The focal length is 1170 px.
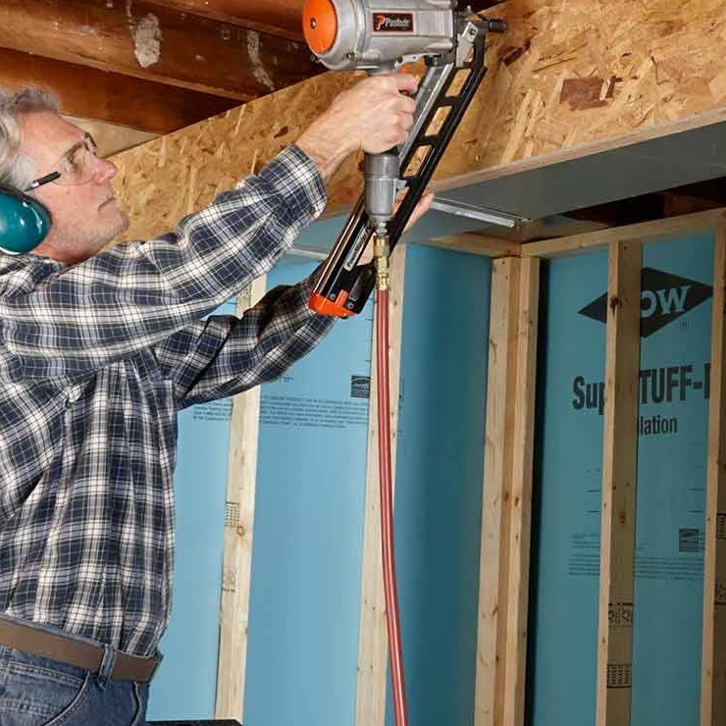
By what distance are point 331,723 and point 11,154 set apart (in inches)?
90.0

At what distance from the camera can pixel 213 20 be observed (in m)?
2.66

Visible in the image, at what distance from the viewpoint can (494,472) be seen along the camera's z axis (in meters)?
4.06

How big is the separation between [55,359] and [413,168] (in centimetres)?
81

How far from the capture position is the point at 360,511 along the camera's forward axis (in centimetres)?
372

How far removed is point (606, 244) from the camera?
386 cm

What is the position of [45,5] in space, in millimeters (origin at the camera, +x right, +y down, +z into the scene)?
(-694, -782, 2538)

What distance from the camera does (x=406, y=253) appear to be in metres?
3.90

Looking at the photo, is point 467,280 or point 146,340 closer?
point 146,340

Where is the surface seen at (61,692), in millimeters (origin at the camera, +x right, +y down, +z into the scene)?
(-444, 485, 1716)

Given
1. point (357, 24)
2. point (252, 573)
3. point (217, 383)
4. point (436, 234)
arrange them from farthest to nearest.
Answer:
1. point (252, 573)
2. point (436, 234)
3. point (217, 383)
4. point (357, 24)

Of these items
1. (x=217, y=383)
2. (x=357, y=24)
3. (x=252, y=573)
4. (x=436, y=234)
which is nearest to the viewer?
(x=357, y=24)

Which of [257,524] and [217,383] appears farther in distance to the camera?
[257,524]

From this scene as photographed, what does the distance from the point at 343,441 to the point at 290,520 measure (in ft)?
1.00

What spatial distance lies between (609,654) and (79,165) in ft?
7.88

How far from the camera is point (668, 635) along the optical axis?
11.9 ft

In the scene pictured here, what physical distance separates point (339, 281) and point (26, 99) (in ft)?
2.20

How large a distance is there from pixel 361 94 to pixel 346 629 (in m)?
2.31

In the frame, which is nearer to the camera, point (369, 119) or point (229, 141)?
point (369, 119)

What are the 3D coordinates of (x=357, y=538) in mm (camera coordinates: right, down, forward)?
(-17, 556, 3714)

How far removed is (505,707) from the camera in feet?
13.0

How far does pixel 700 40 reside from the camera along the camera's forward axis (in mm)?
1691

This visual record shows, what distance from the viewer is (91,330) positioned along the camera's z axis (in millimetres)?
1683
